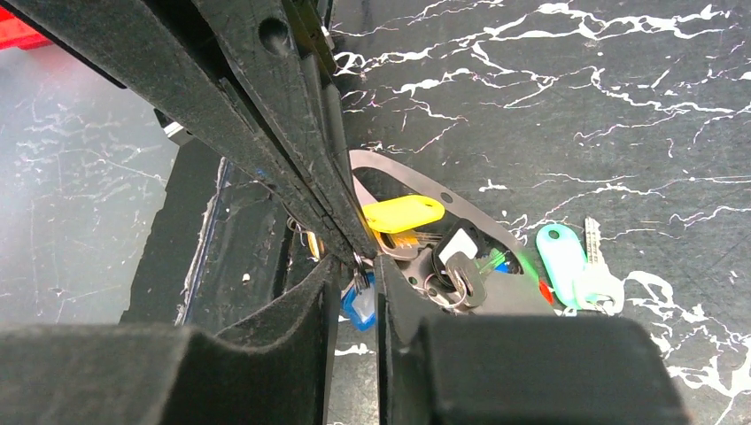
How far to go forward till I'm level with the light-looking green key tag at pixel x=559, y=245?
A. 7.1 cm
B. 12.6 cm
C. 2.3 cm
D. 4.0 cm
D
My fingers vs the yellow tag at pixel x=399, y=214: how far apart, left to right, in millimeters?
right by 19 mm
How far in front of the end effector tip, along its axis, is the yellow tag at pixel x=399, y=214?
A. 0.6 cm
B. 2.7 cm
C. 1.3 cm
B
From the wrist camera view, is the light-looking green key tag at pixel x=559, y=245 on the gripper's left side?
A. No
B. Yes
A
